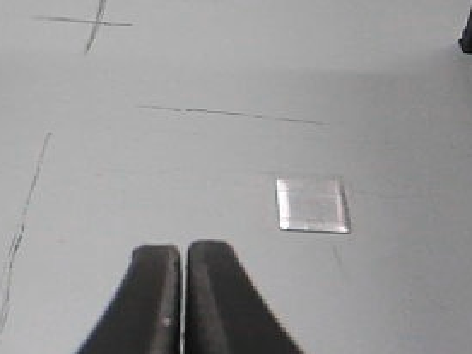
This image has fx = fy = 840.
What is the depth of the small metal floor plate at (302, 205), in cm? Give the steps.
Actual size ≈ 11.7 cm
Endpoints: (277, 205), (346, 205)
Size in the image = 346 - 277 = 69 px
Depth = focal length × actual size / size in the image = 840 × 11.7 / 69 = 142.4 cm
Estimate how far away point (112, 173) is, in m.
1.48
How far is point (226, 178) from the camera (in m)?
1.48
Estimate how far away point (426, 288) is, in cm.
130.3
